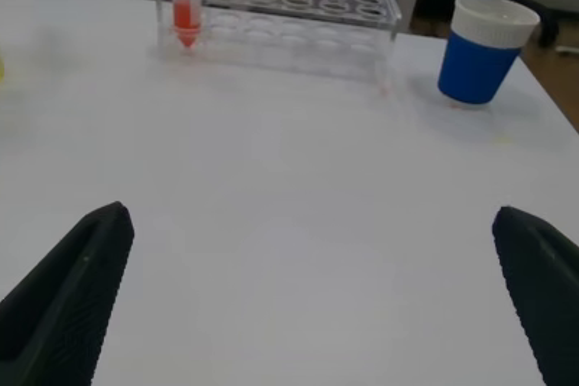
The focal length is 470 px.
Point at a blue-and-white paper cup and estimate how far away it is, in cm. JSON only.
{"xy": [494, 23], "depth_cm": 41.5}
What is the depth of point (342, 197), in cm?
35.9
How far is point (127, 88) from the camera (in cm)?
44.6
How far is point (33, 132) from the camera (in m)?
0.379
